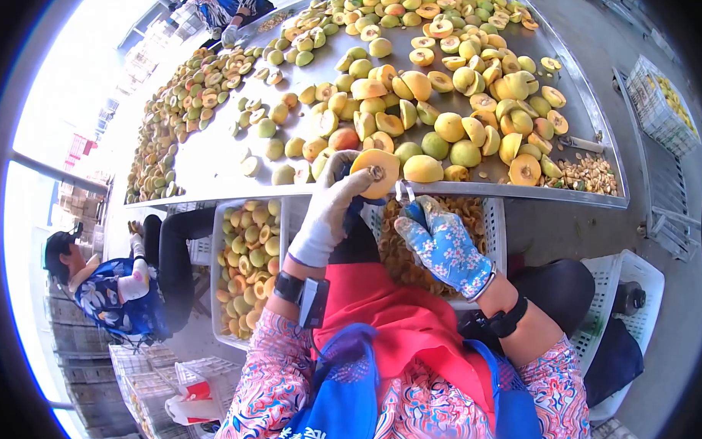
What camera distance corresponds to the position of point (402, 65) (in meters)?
0.55

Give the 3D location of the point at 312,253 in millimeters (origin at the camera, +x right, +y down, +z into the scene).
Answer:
(-52, 47, 317)

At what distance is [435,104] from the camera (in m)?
0.46

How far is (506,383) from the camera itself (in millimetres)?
165

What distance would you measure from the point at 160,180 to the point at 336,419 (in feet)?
3.67

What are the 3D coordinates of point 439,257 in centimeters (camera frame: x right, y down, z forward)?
(10.0, 4.2, 25.0)

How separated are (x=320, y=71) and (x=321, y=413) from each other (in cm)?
81.1

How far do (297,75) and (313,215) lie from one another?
58.3 cm

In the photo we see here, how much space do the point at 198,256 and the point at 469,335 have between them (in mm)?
1046

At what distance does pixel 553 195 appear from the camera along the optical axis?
0.29 meters

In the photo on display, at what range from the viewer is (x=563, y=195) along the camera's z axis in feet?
0.93

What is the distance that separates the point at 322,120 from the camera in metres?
0.50

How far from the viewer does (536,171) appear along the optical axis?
0.32m

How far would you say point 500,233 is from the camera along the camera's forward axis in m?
0.47

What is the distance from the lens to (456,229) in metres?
0.25

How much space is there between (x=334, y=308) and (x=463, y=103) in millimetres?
542

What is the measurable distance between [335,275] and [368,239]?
113mm

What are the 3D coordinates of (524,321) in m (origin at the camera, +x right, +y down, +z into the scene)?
(0.215, 0.126, 0.212)
